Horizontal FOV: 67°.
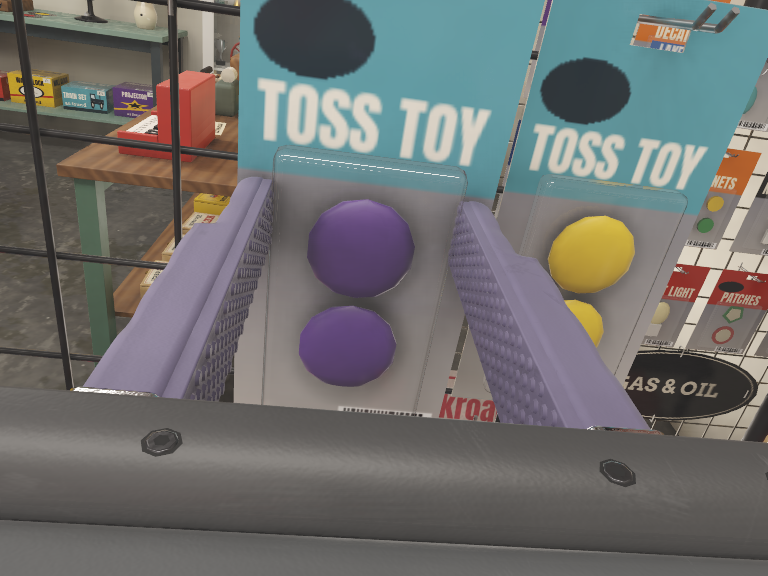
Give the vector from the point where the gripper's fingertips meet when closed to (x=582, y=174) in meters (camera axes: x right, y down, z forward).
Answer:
(0.093, -0.025, 0.042)

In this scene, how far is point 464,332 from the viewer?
2687mm

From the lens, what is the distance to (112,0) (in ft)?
13.807

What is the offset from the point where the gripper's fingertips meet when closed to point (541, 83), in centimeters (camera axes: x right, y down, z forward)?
(7.0, -5.7, 2.2)

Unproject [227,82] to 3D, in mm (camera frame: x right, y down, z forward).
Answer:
(-644, -845, 2370)

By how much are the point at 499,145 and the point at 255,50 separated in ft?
0.277

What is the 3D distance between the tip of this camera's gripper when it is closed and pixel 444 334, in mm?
60

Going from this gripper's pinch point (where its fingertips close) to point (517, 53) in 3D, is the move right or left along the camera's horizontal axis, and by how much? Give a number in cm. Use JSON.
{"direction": "right", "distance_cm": 4.9}

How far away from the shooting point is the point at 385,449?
0.074 m

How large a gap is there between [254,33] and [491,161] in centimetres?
8.7

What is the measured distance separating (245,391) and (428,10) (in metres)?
0.163

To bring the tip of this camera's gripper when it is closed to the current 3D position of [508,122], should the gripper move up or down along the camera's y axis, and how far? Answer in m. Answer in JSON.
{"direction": "up", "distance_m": 0.031}

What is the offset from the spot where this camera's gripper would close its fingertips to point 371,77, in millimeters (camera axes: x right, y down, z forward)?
(3, -43, -24)

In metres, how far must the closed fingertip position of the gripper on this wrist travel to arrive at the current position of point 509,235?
0.085

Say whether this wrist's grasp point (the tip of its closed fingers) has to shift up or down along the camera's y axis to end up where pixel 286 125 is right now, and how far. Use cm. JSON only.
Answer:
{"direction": "up", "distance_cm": 3.0}

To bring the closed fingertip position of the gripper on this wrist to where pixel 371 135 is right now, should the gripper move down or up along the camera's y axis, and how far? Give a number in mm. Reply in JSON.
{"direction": "up", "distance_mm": 27}

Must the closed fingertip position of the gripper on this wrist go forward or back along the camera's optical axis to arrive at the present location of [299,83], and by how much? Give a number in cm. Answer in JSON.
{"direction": "back", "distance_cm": 2.4}

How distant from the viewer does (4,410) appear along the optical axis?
0.234ft

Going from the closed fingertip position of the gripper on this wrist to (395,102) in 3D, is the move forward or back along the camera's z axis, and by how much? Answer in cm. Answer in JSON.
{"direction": "back", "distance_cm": 2.0}

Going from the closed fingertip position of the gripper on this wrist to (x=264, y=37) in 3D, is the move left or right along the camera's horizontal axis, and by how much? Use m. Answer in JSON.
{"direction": "left", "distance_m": 0.029}
